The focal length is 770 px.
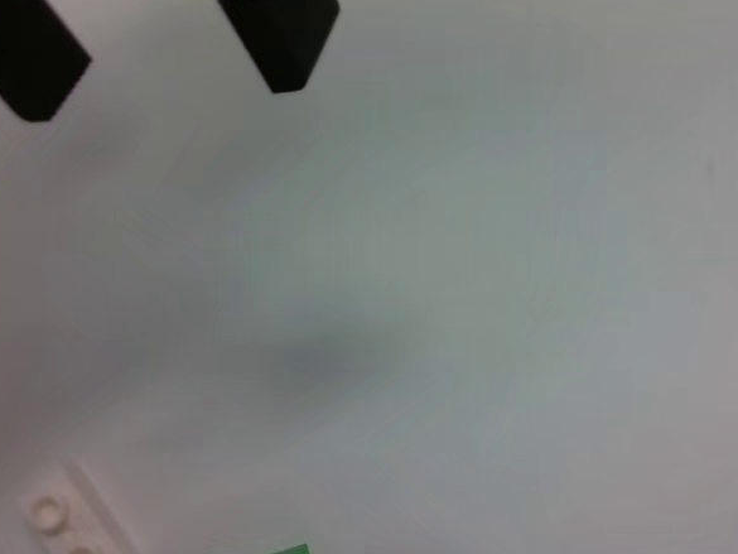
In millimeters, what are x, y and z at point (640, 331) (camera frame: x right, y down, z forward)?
(70, 14, 200)

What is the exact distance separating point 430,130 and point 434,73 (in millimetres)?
15

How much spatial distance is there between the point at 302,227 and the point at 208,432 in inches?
2.37

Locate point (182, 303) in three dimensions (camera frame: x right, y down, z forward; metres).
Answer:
(-0.050, 0.007, 0.207)

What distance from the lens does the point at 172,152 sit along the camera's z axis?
8.23 inches

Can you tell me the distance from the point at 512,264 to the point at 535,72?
0.168ft

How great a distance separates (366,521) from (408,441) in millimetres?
24

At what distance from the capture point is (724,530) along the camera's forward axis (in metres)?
0.197

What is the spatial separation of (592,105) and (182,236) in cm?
11.4

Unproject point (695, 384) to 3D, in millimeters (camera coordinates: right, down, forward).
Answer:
(83, 27, 199)

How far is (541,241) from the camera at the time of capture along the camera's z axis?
203mm

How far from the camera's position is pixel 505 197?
20.4 centimetres

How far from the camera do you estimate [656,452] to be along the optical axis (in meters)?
0.199

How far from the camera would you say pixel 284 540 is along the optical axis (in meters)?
0.203

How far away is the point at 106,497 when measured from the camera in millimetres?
206

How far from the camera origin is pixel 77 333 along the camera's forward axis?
20.8 centimetres

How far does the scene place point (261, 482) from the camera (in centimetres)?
20.4

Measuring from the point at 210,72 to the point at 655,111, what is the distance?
0.118 m
